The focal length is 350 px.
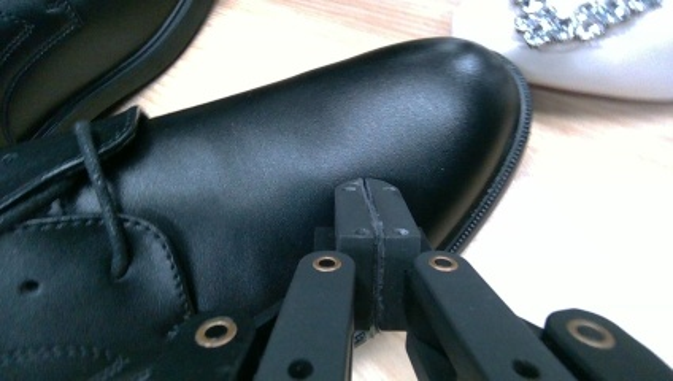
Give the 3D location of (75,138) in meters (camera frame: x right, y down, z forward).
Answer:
(-0.081, -0.016, 0.106)

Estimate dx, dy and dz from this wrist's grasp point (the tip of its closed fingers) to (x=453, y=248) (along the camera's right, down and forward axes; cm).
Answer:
(3.1, 1.3, 0.4)

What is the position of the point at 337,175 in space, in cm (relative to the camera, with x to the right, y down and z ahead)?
(0.1, -0.4, 10.5)

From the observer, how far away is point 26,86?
0.175m

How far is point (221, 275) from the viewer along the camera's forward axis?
0.100m

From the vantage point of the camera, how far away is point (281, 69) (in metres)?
0.200

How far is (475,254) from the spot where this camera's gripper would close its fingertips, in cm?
5.6

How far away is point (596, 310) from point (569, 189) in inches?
1.78

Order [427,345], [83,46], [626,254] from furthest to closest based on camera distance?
[83,46], [626,254], [427,345]

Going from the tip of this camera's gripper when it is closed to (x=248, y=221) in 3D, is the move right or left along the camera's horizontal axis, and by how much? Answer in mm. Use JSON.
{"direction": "left", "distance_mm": 35}

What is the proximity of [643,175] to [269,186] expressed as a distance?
5.51 inches

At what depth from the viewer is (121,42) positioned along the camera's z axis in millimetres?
201

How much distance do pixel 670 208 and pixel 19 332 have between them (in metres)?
0.208

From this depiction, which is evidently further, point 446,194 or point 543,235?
point 543,235

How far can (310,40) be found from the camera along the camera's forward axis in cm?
20.1

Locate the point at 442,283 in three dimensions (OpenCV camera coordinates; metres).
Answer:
(0.020, 0.018, 0.065)

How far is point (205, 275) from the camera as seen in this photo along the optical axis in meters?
0.099

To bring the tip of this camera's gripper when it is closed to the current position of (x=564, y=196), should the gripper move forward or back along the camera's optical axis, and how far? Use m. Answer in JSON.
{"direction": "forward", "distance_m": 0.023}

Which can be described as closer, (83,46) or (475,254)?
(475,254)

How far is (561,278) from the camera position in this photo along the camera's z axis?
127 millimetres

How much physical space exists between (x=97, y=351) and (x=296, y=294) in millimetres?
67

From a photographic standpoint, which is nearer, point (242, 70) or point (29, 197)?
point (29, 197)

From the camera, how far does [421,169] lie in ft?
0.351

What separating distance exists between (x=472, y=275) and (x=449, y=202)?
0.147 ft

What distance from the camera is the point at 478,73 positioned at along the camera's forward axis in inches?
4.50

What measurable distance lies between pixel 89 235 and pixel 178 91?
14.7 centimetres

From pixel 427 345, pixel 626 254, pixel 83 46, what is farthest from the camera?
pixel 83 46
